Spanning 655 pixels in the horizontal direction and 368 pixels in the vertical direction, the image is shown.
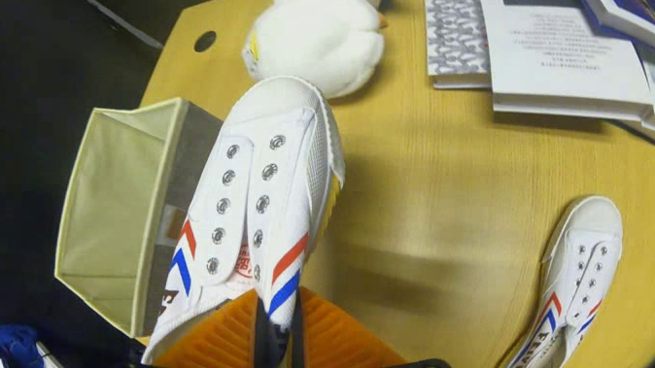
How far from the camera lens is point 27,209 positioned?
626 mm

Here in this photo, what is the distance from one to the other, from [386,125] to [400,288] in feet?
0.71

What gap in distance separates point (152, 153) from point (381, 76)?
0.38 metres

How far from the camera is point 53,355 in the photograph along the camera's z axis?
0.60 metres

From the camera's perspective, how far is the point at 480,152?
0.33m

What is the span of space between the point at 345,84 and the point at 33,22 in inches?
36.31

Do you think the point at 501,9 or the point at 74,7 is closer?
the point at 501,9

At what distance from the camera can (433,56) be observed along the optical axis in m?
0.33

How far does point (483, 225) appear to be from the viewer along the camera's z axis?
12.15 inches

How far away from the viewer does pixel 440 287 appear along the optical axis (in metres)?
0.31

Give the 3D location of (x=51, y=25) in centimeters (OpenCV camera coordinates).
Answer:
(-77.1, -51.9, 53.5)

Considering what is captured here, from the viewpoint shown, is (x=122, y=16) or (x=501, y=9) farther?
(x=122, y=16)

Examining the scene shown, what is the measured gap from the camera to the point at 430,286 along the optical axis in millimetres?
313

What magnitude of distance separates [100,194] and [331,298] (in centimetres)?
35.4

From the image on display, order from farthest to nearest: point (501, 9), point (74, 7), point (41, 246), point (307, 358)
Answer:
point (41, 246) > point (74, 7) > point (501, 9) > point (307, 358)

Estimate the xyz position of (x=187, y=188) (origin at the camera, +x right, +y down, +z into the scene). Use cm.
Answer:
(-13.2, 0.7, 28.0)

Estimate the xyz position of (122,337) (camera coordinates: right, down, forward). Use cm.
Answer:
(-79.3, 74.9, 95.9)

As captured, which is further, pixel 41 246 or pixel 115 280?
pixel 41 246

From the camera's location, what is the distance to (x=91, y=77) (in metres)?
0.73

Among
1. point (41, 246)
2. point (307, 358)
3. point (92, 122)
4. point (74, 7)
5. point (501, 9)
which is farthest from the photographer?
point (41, 246)

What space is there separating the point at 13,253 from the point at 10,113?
1.619 feet

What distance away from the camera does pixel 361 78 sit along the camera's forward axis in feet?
1.10

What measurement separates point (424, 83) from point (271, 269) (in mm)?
340
